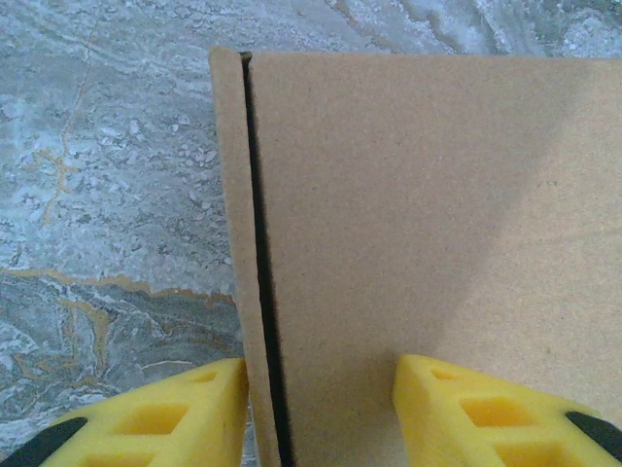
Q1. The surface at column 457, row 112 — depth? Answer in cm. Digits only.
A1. 9.3

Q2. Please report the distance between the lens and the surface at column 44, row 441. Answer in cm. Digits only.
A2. 5.8

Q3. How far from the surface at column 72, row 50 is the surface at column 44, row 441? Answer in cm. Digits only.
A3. 9.6

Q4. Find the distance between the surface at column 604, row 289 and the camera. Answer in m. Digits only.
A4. 0.107

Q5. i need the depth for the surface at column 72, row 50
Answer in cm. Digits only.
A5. 10.2

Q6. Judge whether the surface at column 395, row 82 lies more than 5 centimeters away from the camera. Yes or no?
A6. yes

